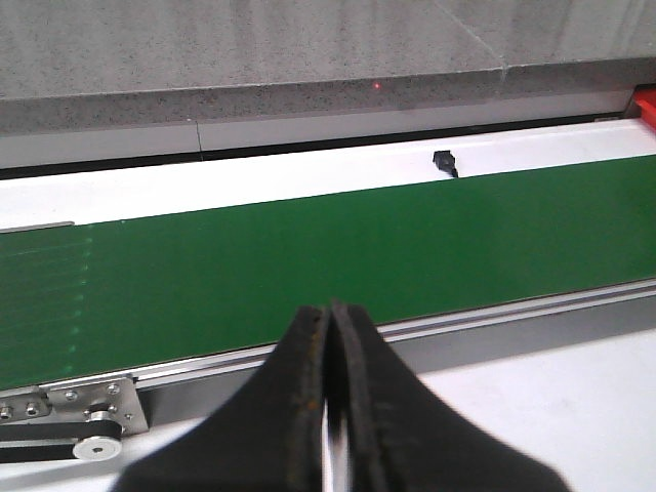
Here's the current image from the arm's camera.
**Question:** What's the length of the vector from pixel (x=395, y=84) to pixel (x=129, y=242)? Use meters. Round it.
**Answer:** 0.35 m

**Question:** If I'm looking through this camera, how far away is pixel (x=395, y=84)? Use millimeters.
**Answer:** 587 mm

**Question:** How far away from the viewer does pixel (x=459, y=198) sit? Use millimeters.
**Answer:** 453 mm

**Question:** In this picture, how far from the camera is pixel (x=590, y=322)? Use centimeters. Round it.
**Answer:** 44 cm

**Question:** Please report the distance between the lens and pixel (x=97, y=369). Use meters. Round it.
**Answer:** 0.31 m

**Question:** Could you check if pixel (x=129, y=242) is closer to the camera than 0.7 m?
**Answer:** Yes

